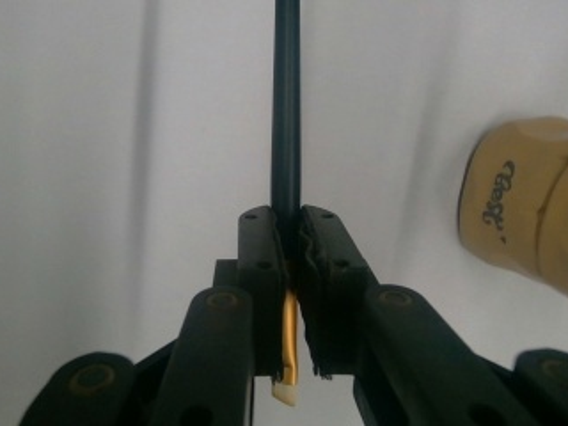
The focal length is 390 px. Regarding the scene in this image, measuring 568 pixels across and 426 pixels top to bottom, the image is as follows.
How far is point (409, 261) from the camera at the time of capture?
0.772 ft

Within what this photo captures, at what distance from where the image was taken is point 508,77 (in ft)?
0.73

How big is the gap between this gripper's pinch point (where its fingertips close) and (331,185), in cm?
10.6

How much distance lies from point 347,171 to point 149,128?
106mm

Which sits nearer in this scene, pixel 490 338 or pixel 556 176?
pixel 556 176

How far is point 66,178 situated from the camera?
0.593 ft

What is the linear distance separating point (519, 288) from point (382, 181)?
0.12 m

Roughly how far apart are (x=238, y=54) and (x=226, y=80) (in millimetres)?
14

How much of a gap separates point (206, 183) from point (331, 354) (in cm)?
13.8

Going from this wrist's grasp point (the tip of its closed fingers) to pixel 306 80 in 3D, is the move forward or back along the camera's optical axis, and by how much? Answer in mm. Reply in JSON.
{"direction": "forward", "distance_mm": 85}

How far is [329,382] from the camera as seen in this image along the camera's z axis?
24.1 cm

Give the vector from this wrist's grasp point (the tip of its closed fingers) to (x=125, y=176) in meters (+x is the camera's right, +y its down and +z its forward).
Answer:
(-0.079, -0.025, 0.074)

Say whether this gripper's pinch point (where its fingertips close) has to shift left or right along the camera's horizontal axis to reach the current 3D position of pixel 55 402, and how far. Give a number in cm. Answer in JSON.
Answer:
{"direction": "left", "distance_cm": 2.9}

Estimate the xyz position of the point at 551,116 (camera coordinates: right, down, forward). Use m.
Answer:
(0.154, -0.056, 0.235)

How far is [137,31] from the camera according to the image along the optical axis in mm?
174

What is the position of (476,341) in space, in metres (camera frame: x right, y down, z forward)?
(0.125, 0.084, 0.260)

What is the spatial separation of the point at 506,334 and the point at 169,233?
227mm

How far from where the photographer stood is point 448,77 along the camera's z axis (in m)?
0.21

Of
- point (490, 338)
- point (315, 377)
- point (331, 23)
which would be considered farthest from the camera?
point (490, 338)

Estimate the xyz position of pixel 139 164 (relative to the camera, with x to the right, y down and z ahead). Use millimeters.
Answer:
(-72, -24, 187)

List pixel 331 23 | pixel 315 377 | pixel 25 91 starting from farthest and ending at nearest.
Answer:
pixel 315 377, pixel 331 23, pixel 25 91

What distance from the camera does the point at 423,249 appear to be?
23.6 cm

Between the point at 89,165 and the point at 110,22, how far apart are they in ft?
0.22

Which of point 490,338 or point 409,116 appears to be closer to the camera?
point 409,116

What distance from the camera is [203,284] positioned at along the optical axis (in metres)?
0.21

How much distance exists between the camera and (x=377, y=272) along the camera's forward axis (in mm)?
232

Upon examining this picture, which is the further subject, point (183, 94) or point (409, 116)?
point (409, 116)
